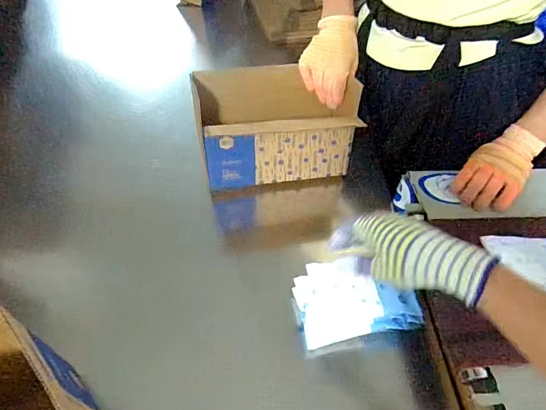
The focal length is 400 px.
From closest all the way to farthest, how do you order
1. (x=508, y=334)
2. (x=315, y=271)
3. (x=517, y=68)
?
(x=508, y=334)
(x=315, y=271)
(x=517, y=68)

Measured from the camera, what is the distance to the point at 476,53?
0.574m

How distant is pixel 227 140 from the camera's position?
0.617 meters

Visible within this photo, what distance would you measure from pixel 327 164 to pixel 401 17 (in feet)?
0.815

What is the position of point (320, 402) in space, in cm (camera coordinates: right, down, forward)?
(7.7, 31.8, 64.4)

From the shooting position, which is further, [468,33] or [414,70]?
[414,70]

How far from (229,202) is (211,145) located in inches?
4.67

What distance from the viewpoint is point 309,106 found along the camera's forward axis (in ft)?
2.258

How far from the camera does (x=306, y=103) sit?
2.252 feet

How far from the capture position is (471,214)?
22.80 inches

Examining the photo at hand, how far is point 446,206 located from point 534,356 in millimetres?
287

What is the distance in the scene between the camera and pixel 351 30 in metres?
0.640

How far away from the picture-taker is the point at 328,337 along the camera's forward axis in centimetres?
50.8

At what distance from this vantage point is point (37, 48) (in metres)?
1.193

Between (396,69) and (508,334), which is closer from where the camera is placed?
(508,334)

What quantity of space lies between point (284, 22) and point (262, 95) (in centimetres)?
43.0

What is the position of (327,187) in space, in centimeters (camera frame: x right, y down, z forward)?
(9.8, -3.1, 71.7)

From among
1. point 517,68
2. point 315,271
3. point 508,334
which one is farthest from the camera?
point 517,68

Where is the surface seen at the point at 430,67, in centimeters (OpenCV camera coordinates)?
(23.7, -20.8, 60.2)

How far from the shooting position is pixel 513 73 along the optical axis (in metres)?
0.595

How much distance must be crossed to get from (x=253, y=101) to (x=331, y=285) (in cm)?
34.5

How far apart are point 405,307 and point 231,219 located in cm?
32.8
